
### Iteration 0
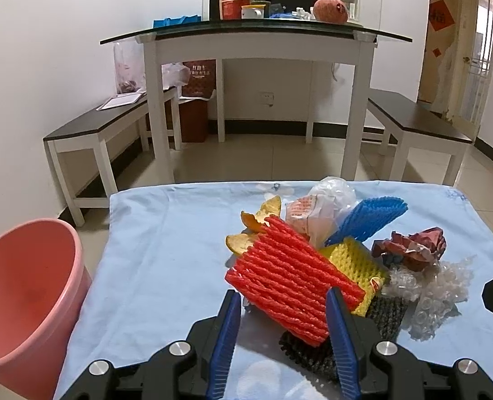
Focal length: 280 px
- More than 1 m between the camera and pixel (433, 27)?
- yes

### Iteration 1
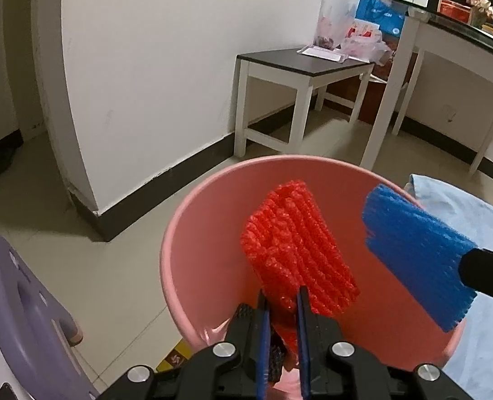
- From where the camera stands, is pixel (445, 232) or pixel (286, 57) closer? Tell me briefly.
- Pixel (445, 232), by the look of it.

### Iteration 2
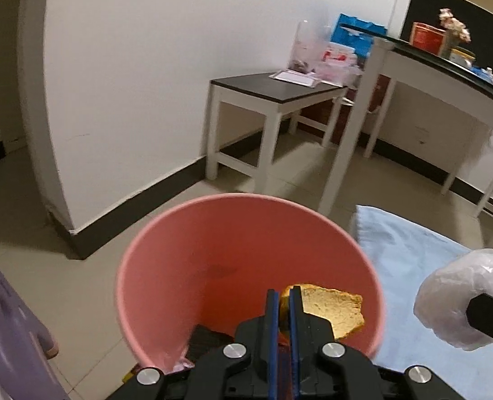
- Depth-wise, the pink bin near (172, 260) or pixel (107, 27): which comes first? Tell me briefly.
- The pink bin near (172, 260) is nearer.
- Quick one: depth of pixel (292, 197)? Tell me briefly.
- That's 1.244 m.
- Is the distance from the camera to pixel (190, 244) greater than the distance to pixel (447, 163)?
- no

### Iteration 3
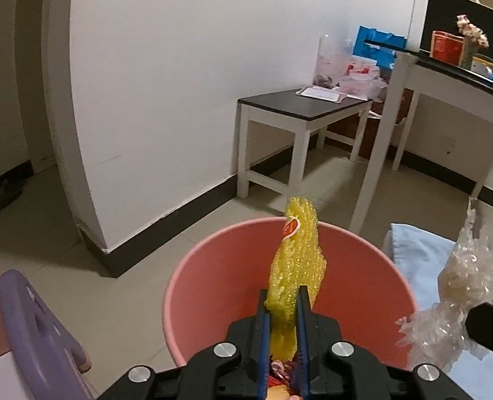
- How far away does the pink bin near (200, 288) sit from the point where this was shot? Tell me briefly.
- It's roughly 0.271 m from the lens.
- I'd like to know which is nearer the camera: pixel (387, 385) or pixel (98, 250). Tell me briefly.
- Pixel (387, 385) is closer.
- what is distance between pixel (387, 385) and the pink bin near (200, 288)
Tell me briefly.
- Around 0.236 m.

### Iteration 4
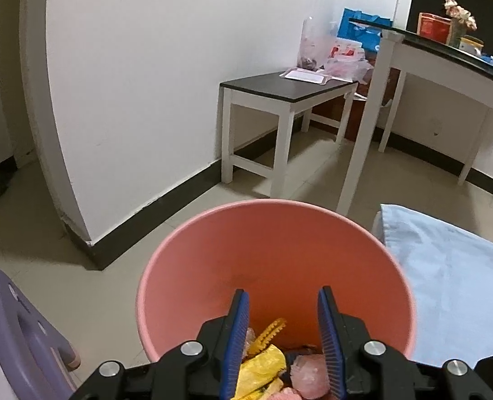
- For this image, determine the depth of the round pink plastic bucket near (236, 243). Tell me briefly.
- Roughly 0.304 m.
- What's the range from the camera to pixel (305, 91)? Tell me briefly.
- 1.000 m, roughly.
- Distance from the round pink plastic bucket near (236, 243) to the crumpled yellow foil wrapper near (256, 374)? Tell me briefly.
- Somewhere around 0.154 m.
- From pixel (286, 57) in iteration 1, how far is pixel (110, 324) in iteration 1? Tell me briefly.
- Best guess: 1.101 m.
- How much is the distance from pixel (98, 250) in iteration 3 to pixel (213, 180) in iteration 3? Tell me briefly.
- approx 0.524 m
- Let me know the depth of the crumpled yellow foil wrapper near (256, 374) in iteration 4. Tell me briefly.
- 0.274 m or so.
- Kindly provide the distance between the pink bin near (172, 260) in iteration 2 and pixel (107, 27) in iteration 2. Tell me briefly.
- Straight line: 0.642 m.
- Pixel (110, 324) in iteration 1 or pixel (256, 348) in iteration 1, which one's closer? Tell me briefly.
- The nearer one is pixel (256, 348) in iteration 1.
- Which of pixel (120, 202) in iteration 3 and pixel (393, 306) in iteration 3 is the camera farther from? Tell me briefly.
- That's pixel (120, 202) in iteration 3.
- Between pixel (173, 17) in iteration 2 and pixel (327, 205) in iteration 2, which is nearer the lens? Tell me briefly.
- Pixel (173, 17) in iteration 2 is nearer the lens.
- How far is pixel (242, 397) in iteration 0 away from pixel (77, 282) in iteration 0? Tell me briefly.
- Roughly 0.179 m.
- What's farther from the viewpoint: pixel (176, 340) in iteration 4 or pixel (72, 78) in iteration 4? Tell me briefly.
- Pixel (72, 78) in iteration 4 is more distant.
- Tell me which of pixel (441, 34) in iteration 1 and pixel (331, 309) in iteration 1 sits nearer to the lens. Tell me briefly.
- That would be pixel (331, 309) in iteration 1.
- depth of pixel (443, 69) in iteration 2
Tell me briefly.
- Roughly 0.530 m from the viewpoint.
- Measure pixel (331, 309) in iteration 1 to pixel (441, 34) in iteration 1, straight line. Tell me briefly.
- My estimate is 0.740 m.
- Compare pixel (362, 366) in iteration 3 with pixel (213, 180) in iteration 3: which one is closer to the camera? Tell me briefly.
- Pixel (362, 366) in iteration 3 is closest.
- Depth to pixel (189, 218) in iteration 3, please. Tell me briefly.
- Looks like 1.067 m.
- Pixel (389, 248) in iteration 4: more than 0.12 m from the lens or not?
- yes
